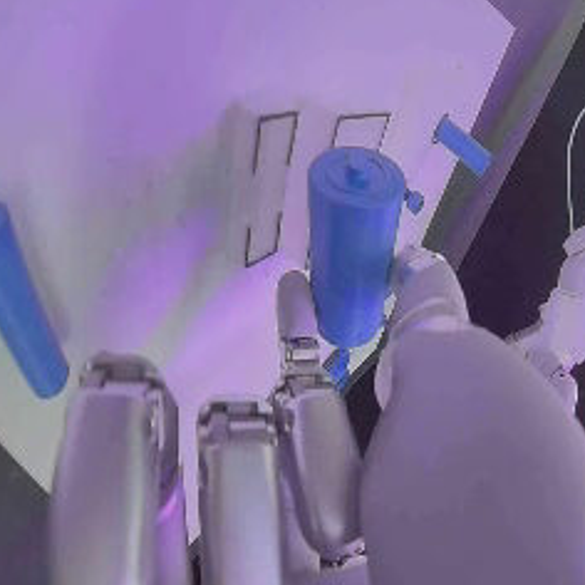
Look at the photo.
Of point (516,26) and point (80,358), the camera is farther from point (516,26).
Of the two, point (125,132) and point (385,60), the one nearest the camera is point (125,132).
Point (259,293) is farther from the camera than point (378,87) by 25 mm.
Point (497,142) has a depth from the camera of 401 mm.
